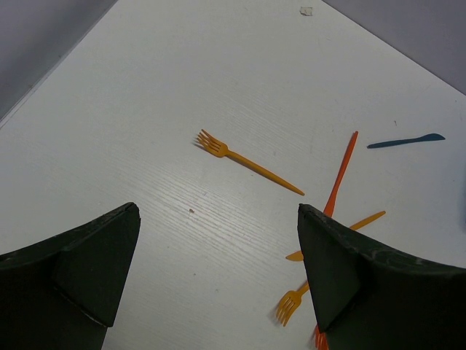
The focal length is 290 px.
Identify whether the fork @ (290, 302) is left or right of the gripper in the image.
right
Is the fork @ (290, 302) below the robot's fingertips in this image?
yes
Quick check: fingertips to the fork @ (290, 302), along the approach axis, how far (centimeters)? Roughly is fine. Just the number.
3
